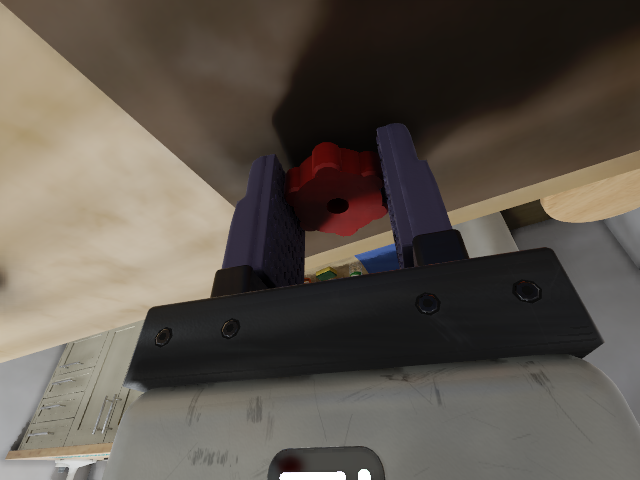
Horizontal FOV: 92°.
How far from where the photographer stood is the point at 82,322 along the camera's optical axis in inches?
11.70

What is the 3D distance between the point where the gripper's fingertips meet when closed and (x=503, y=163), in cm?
7.8

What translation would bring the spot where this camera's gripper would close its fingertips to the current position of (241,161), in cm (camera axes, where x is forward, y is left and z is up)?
(0.8, 4.1, 0.9)

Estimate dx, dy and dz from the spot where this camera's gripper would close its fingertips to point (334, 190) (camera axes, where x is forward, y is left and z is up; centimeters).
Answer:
(-1.7, 0.1, -0.8)

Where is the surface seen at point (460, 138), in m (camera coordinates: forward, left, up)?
(0.129, -0.059, 0.042)

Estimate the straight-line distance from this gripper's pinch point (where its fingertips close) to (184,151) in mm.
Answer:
65

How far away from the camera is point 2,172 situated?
0.149m

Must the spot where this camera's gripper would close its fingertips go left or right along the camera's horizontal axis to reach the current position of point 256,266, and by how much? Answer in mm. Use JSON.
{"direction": "left", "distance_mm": 25}

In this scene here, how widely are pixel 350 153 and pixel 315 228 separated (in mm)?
34

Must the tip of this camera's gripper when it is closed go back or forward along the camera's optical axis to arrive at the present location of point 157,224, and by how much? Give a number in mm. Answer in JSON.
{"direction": "forward", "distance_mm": 54}

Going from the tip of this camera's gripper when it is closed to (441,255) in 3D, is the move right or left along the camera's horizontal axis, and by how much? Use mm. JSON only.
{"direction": "right", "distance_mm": 22}

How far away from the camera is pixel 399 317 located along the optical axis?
0.061 meters

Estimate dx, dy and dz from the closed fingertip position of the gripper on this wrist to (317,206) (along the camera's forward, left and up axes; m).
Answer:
(-0.010, 0.008, -0.013)

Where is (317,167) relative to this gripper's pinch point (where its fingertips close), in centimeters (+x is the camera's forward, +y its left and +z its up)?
(-2.4, 0.7, -0.2)

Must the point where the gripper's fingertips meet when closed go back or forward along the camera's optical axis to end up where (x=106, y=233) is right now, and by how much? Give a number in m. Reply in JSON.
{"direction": "forward", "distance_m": 0.060}

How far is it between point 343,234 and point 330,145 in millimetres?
40

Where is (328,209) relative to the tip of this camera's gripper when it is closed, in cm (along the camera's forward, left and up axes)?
(-0.7, 0.3, -1.4)

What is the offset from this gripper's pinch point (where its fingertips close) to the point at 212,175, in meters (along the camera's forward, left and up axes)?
(0.014, 0.056, 0.004)

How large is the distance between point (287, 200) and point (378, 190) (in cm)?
3.4

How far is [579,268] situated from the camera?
131.1cm
